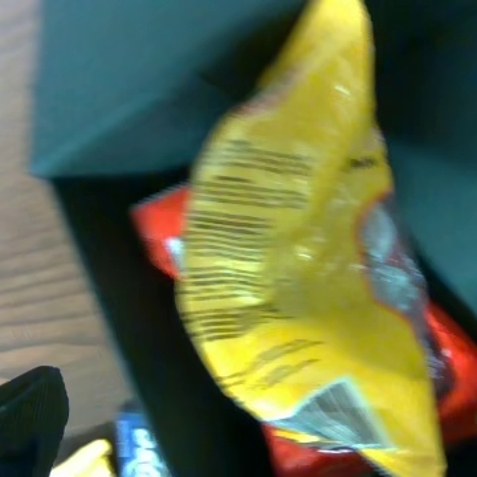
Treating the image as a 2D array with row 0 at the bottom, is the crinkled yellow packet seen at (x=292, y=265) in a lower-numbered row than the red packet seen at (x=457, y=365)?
no

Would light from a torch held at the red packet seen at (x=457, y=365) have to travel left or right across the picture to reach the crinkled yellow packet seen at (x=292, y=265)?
left

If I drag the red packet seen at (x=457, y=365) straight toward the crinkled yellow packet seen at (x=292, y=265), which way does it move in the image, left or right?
left

